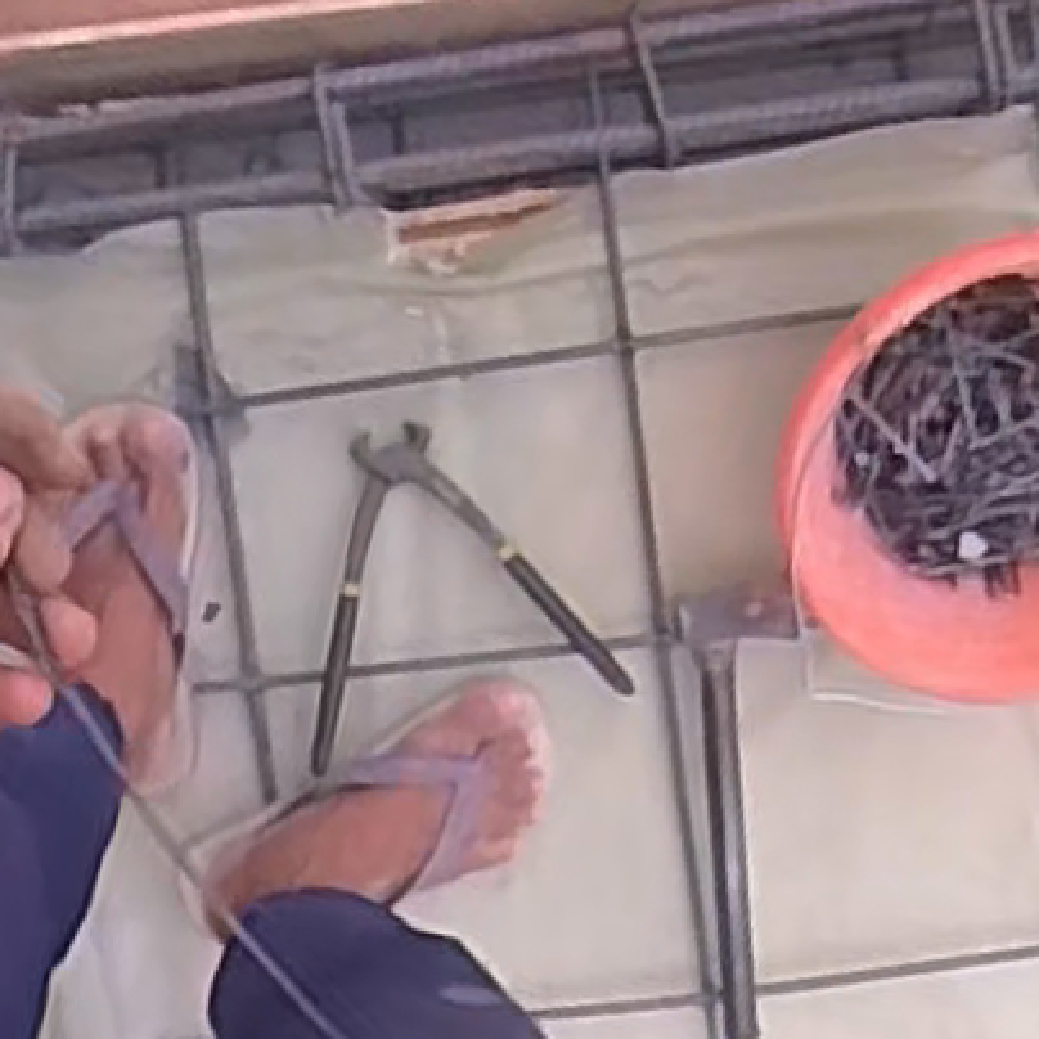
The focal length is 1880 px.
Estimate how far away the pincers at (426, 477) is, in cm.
113.3
